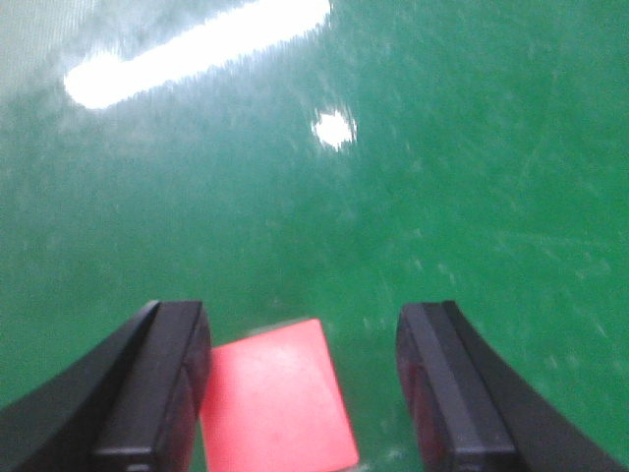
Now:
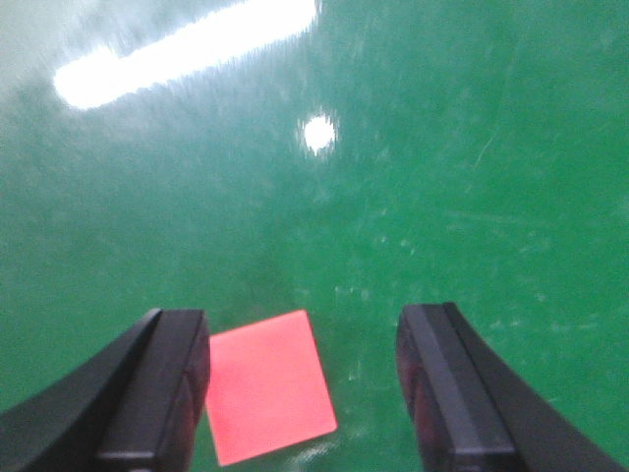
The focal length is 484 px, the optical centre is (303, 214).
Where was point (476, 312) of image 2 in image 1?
[526, 347]
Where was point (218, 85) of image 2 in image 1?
[230, 92]
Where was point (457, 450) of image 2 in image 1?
on the gripper
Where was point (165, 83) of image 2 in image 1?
[171, 89]
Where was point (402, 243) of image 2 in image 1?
[439, 268]
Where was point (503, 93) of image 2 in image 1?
[551, 97]
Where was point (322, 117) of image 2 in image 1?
[347, 126]
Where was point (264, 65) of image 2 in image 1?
[281, 69]
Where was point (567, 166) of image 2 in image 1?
[626, 178]
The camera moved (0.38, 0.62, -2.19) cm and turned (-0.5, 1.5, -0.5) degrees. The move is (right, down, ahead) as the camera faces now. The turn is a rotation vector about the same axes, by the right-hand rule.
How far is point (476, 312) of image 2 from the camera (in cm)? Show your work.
Same point in image 1: (526, 347)
Lens distortion: small
Without the rotation = (526, 347) rotated by (0.5, -1.5, 0.5) degrees = (509, 343)
Disparity in x = 509 − 476 = 33 px
Pixels from centre = 509 − 303 = 206 px
Depth = (focal length × move right − pixels from centre × move ahead) / disparity = (484 × 0.38 − 206 × (-2.19)) / 33 = (183.92 − (-451.14)) / 33 = 635.06 / 33 = 19.2 cm
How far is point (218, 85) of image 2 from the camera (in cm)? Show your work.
Same point in image 1: (230, 92)
Lens distortion: small
Without the rotation = (230, 92) rotated by (0.5, -1.5, 0.5) degrees = (218, 86)
Disparity in y = 86 − 85 = 1 px, too small to triangulate
Depth by eye ≈ 20.4 cm
